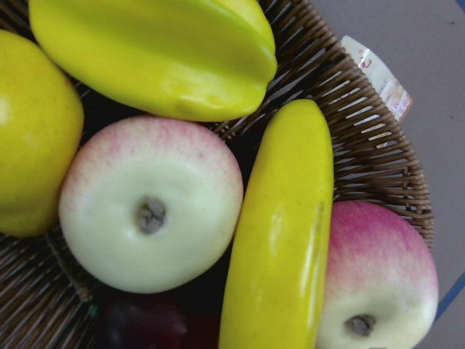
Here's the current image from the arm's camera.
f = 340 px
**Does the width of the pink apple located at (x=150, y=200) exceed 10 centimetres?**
no

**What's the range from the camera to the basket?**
18.1 centimetres

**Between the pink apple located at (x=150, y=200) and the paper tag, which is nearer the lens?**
the pink apple

